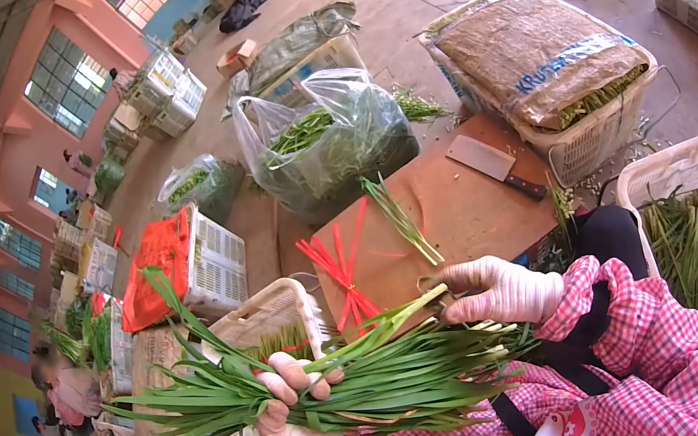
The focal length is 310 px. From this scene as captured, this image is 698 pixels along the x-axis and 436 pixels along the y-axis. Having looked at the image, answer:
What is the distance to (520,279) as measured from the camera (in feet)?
0.881

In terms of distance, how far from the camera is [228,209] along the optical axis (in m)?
1.665

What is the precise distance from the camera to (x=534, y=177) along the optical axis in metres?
0.599

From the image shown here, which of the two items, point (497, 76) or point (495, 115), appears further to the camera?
point (495, 115)

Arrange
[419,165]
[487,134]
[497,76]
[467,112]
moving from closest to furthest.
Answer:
[497,76] → [487,134] → [419,165] → [467,112]

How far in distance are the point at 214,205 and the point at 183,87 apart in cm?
228.8

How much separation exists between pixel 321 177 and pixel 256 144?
287 mm

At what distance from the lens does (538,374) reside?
40.8 cm

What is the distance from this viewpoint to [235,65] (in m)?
2.562

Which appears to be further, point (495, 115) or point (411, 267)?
point (495, 115)

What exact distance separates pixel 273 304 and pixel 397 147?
61.7 cm

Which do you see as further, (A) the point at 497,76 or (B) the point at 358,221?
(B) the point at 358,221

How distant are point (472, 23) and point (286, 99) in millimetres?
958

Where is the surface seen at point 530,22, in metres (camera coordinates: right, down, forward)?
(0.467, -0.529, 0.607)

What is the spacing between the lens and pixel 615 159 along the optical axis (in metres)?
0.728

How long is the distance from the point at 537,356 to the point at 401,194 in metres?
1.416

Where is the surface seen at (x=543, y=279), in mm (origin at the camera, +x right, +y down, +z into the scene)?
(190, 63, 262)

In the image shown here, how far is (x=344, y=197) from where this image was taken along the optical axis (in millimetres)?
1013

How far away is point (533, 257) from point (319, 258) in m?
0.550

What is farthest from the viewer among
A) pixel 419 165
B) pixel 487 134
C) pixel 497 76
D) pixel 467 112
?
pixel 467 112

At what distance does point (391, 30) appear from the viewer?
175.0 cm

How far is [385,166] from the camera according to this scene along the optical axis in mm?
1004

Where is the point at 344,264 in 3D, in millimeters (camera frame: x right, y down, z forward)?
(-11, 116, 778)
